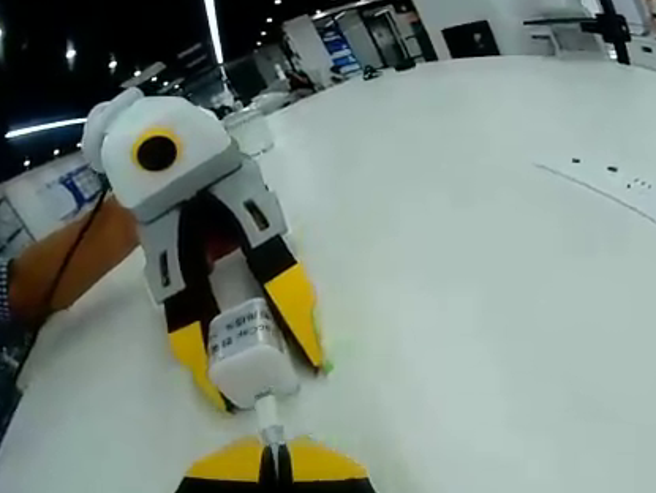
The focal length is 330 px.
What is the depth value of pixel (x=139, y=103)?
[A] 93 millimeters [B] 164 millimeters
B
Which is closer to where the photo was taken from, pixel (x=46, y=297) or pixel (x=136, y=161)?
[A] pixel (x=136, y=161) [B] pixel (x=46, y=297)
A
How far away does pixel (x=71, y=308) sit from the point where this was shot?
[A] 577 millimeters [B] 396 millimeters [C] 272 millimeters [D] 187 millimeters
B
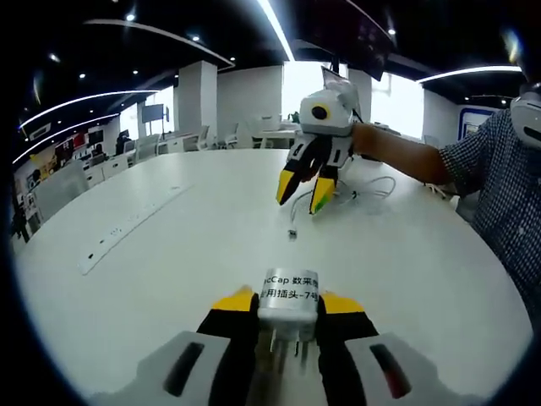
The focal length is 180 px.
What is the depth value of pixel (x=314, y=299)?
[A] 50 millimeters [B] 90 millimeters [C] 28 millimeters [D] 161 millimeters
B
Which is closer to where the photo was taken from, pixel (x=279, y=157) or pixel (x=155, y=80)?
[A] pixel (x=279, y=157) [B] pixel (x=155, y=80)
A
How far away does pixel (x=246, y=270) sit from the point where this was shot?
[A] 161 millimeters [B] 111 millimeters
A
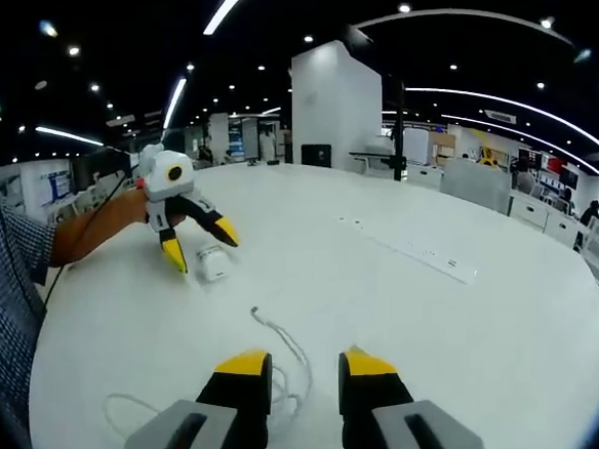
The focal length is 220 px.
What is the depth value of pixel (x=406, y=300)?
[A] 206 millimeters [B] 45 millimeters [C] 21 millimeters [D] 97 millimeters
A
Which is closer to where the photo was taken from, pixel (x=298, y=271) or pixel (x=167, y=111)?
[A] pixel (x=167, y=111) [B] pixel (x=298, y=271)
B
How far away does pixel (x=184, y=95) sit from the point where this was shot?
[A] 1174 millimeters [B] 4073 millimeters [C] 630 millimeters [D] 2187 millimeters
B
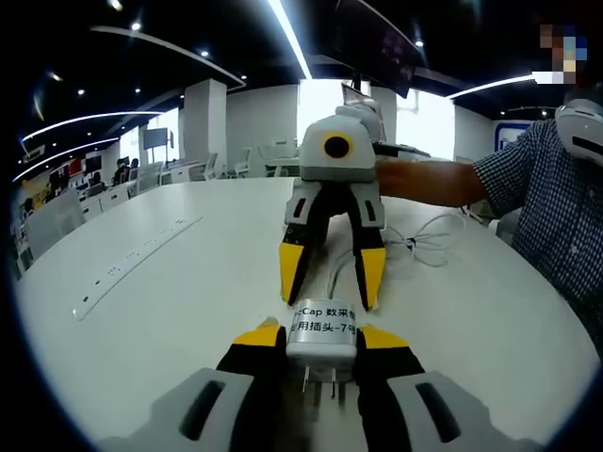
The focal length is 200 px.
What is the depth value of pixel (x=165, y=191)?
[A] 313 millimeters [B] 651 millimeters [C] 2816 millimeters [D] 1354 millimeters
B
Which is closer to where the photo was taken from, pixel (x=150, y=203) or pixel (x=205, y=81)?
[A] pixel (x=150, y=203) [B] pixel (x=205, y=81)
A
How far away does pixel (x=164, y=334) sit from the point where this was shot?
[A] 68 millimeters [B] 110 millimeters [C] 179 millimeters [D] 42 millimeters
B
